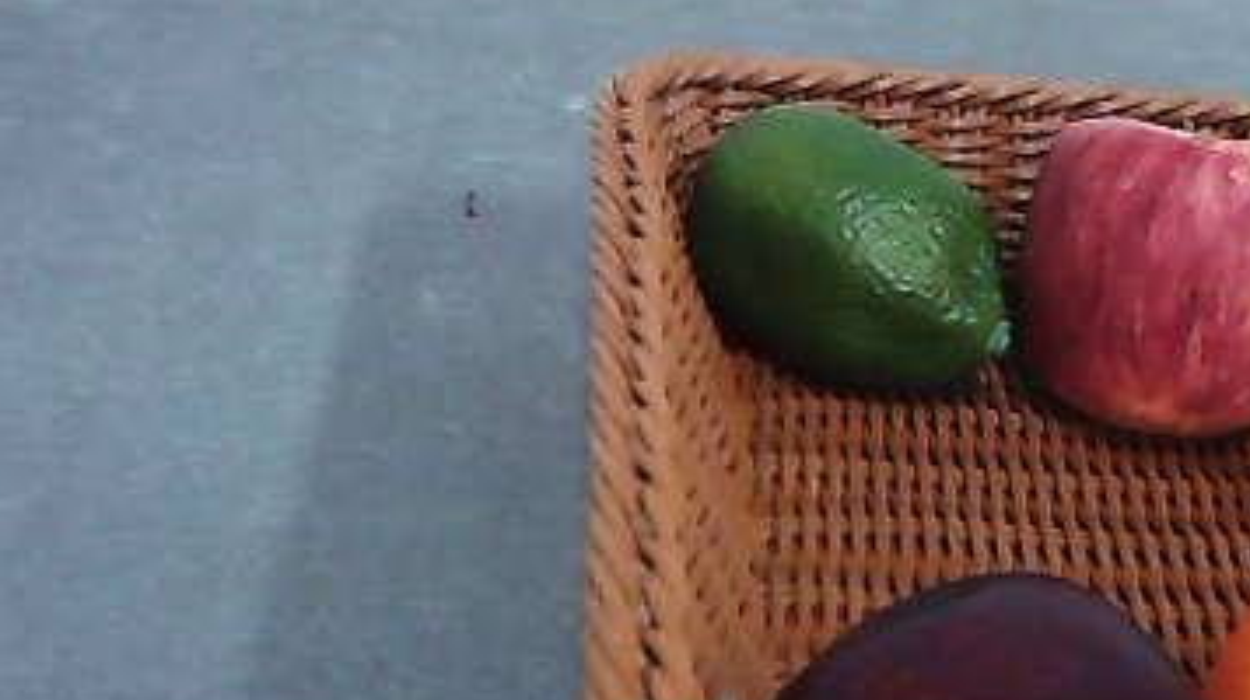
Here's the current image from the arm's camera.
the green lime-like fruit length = 0.081 meters.
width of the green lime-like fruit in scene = 0.057 meters.
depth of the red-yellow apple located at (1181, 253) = 0.335 meters.
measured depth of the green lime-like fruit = 0.348 meters.
